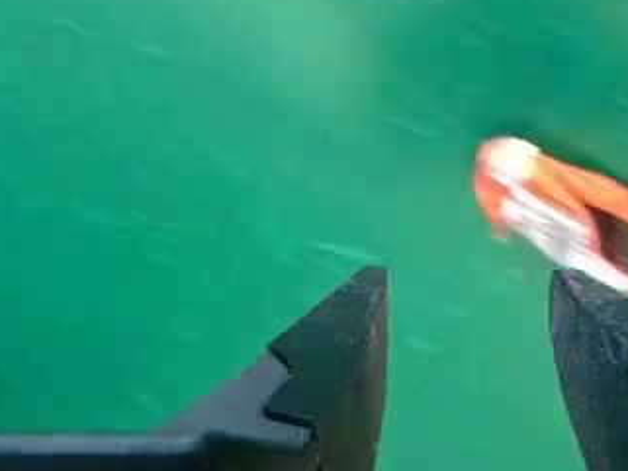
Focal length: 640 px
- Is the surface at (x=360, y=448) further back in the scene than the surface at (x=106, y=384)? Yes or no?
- No.
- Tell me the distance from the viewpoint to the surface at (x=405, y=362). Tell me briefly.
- Approximately 24.4 cm.
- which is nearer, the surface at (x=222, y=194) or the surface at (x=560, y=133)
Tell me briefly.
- Should be the surface at (x=560, y=133).
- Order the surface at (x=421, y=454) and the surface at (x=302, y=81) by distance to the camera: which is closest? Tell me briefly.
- That's the surface at (x=302, y=81).
